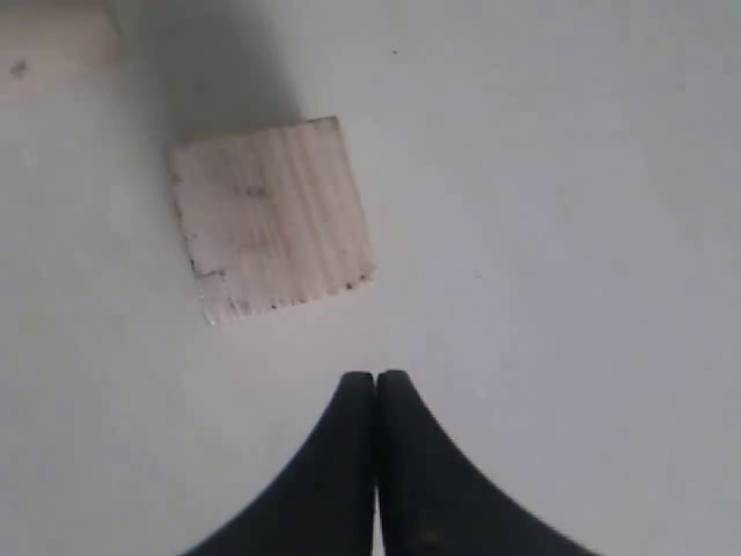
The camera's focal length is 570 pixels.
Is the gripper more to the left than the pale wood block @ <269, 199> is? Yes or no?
no
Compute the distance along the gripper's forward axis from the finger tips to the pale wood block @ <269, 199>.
4.9 cm
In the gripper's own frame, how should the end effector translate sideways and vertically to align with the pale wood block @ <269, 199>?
left 2.8 cm, up 3.4 cm
